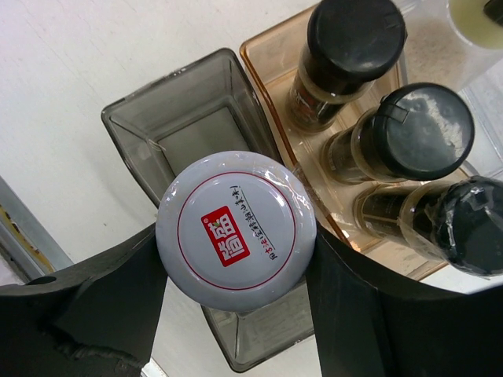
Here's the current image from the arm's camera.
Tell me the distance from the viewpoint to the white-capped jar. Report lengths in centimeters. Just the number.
11.5
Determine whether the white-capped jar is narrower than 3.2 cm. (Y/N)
N
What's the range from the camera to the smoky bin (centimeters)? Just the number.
22.6
